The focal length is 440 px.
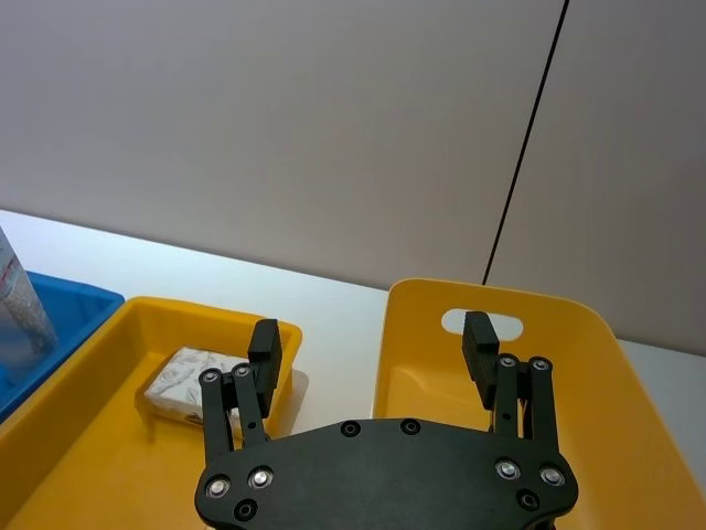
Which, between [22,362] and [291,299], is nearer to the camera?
[22,362]

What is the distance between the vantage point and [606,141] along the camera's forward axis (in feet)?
1.30

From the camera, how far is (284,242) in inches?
22.32

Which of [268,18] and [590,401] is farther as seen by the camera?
[268,18]

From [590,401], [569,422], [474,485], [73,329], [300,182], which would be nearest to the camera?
[474,485]

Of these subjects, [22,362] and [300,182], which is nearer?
[22,362]

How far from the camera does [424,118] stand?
16.79 inches

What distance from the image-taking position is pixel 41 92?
52.1 centimetres

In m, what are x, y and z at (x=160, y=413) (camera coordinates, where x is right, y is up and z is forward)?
(-0.164, -0.126, 0.363)

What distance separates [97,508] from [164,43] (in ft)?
1.42

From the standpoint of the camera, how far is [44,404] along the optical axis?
31.8 centimetres

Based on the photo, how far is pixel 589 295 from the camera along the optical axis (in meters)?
0.49

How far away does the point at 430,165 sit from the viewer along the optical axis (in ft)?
1.48

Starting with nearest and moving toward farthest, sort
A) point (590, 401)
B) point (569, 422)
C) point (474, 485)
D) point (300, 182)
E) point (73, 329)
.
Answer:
1. point (474, 485)
2. point (590, 401)
3. point (569, 422)
4. point (73, 329)
5. point (300, 182)

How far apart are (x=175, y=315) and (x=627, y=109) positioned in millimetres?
448

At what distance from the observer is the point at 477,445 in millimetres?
112

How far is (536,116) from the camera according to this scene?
0.40m

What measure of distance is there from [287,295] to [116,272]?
0.729 ft

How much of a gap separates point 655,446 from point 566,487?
239 millimetres

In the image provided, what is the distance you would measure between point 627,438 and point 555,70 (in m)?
0.30

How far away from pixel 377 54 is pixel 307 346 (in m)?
0.31

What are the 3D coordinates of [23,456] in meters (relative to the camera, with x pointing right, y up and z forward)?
(-0.236, -0.137, 0.306)

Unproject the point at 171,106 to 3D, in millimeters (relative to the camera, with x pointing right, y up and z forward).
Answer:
(-209, 180, 491)
